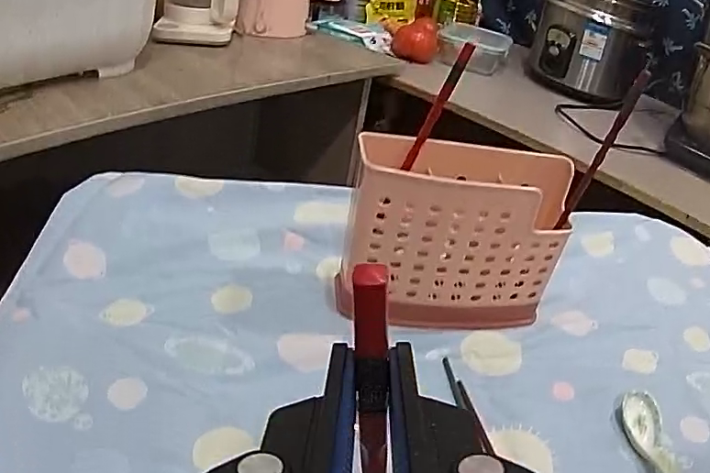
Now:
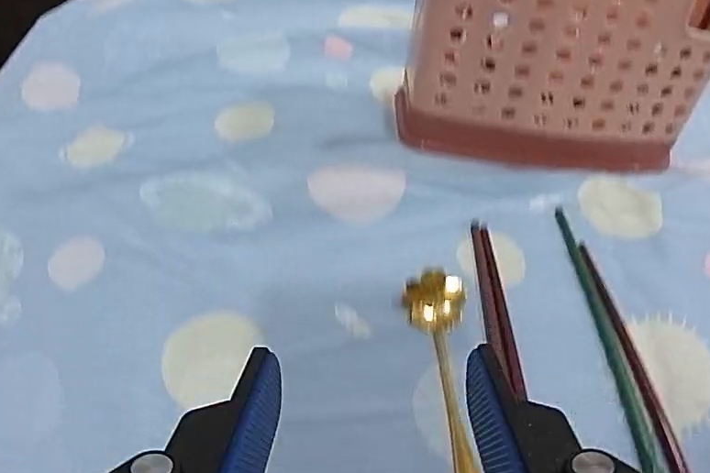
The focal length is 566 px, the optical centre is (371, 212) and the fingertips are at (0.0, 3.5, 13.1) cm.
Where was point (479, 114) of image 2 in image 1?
[391, 295]
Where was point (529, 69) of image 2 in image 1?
[423, 266]
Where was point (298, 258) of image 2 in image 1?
[276, 392]
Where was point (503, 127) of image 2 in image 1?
[408, 302]
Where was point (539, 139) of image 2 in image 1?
[434, 309]
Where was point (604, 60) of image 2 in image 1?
[475, 257]
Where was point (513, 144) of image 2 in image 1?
[415, 313]
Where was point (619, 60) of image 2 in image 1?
[486, 256]
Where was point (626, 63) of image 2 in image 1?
[491, 258]
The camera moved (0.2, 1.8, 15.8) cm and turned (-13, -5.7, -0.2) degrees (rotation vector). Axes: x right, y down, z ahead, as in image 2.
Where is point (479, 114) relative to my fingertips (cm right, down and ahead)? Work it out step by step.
Match in image 1: (391, 295)
Lens distortion: too large to triangulate
Depth ≈ 31.0 cm
Right of the camera ≈ 6.1 cm
Down from the camera ≈ -5.5 cm
Offset = (right, down, depth) - fingertips = (6.1, -5.5, 31.0) - (0.0, 3.5, 13.1) = (6.1, -9.0, 17.9) cm
Between the fingers? no
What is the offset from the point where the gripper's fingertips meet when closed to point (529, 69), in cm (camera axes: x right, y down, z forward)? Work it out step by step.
Match in image 1: (423, 266)
Lens distortion: too large to triangulate
Depth ≈ 28.6 cm
Right of the camera ≈ 8.4 cm
Down from the camera ≈ -7.6 cm
Offset = (right, down, depth) - fingertips = (8.4, -7.6, 28.6) - (0.0, 3.5, 13.1) = (8.4, -11.1, 15.5) cm
Between the fingers? no
